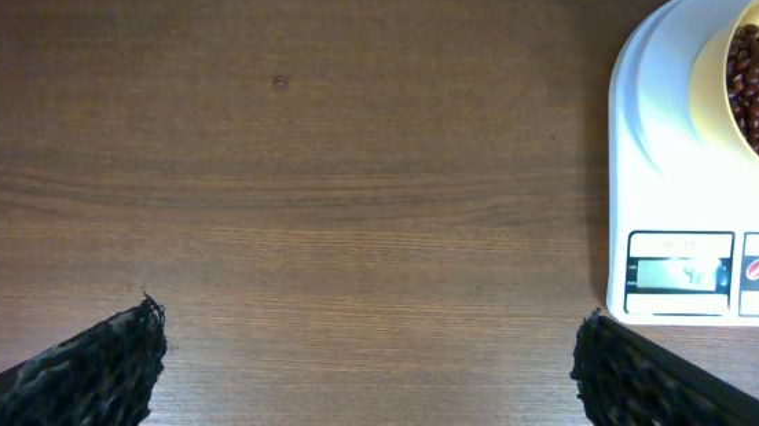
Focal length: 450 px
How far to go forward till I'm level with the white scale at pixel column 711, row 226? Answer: 17.2 centimeters
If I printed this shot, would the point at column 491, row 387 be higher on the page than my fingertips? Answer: No
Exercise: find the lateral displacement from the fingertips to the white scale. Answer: Right 21.5 centimeters
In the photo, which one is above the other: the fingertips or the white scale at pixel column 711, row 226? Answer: The white scale at pixel column 711, row 226
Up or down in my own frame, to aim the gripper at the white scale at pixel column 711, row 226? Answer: Down
